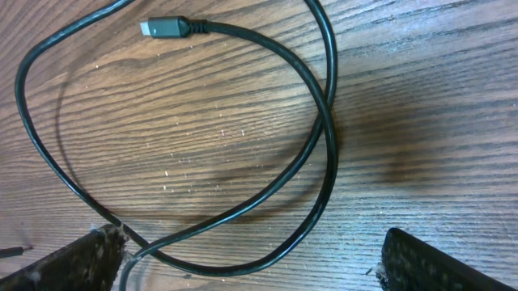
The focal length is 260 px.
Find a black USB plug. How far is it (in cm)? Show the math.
Pixel: (160, 27)
Opposite edges: (173, 17), (173, 37)
Size in the image = 37 - 17 = 20 px
True size ≈ 1.0 cm
Depth = focal length · true size / size in the image = 260 · 1.0 / 20 = 13.0 cm
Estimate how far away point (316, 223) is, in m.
0.133
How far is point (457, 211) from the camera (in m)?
0.113
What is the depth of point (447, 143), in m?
0.109
